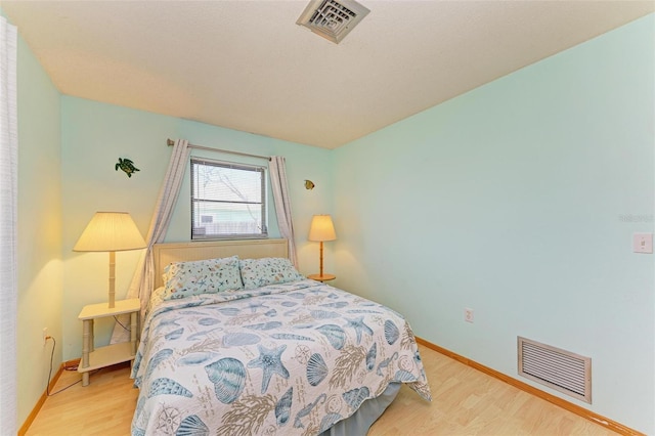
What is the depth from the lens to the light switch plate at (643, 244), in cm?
151.9
